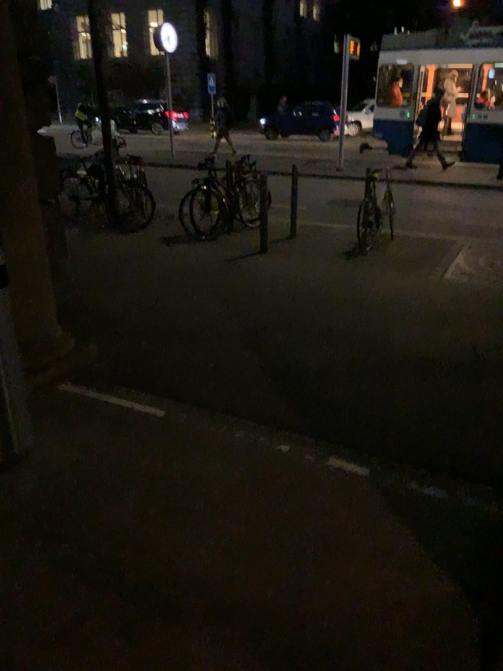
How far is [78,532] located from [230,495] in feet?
1.95

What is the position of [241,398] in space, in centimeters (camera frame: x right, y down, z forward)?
(-6, 42, 333)

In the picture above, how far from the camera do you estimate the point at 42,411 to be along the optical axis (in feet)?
9.32

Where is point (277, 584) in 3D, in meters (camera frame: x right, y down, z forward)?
(0.09, 0.84, 1.83)

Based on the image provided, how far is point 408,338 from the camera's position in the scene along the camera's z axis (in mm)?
4250

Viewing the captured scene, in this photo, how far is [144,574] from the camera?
1.86 m

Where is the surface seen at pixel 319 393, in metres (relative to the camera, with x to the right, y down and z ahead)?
(0.42, 0.40, 3.39)

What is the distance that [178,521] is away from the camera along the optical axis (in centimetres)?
210

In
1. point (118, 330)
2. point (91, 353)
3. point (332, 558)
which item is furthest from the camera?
point (118, 330)

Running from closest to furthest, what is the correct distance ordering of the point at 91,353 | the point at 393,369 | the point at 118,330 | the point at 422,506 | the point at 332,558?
the point at 332,558, the point at 422,506, the point at 91,353, the point at 393,369, the point at 118,330

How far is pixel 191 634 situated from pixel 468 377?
2625mm

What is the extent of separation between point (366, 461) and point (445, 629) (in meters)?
0.95

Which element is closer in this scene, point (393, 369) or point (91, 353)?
point (91, 353)

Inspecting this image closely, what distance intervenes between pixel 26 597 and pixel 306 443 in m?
1.38

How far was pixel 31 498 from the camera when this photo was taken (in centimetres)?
221

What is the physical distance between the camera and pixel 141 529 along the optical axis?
6.75 feet

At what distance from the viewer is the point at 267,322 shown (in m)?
4.51

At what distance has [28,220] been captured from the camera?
2951mm

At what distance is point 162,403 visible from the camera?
299 cm

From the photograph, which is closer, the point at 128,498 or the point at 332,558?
the point at 332,558

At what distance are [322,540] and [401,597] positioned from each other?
0.34 metres

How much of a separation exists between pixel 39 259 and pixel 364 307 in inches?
113
